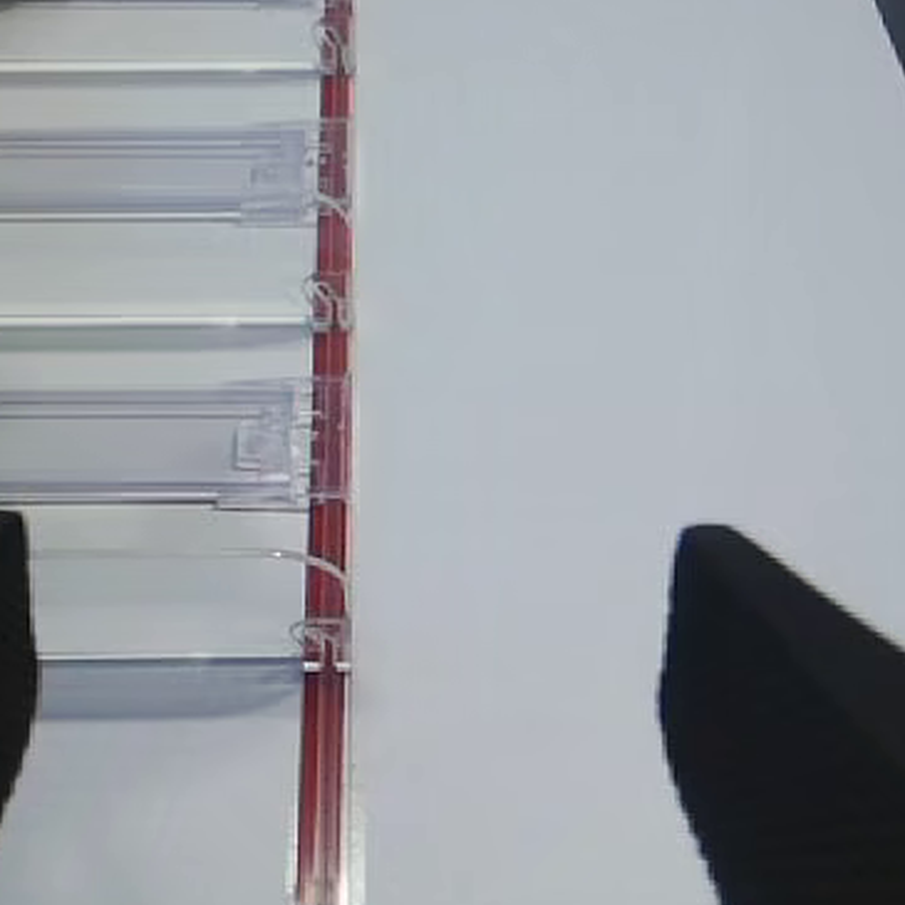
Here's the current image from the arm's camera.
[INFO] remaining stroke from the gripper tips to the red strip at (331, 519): 18 cm
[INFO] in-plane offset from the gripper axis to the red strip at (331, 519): 1 cm left / 10 cm down
